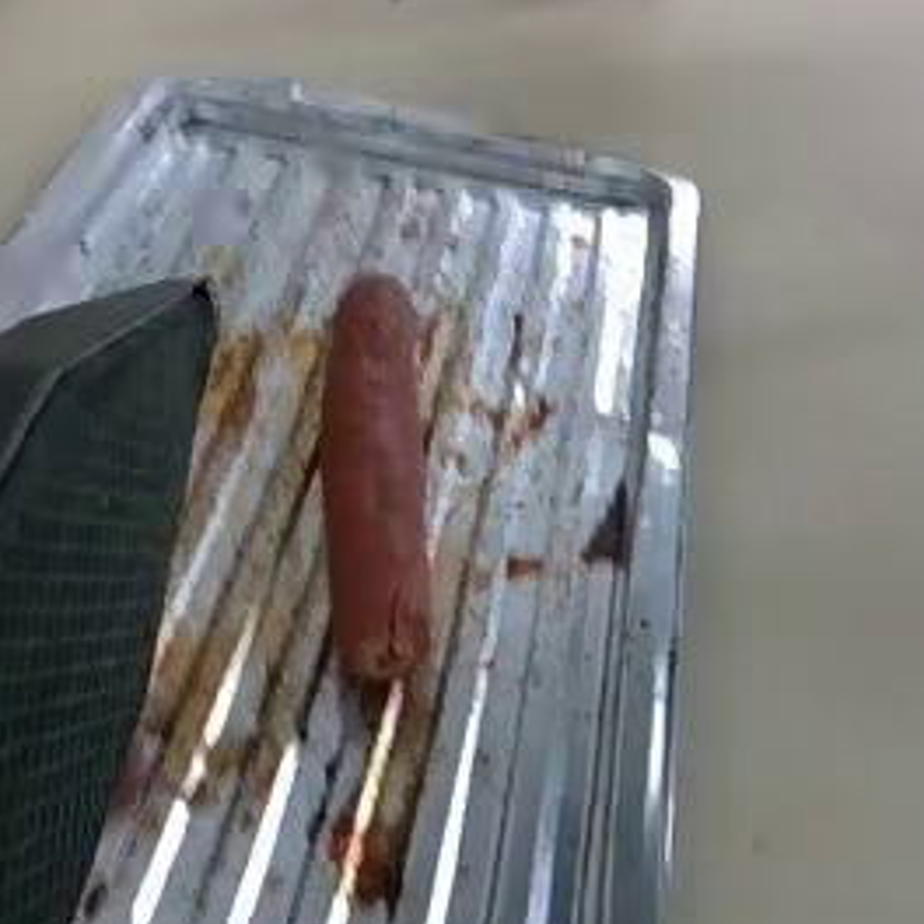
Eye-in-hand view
Is the sausage seen at 369,404's width under 4 cm? Yes.
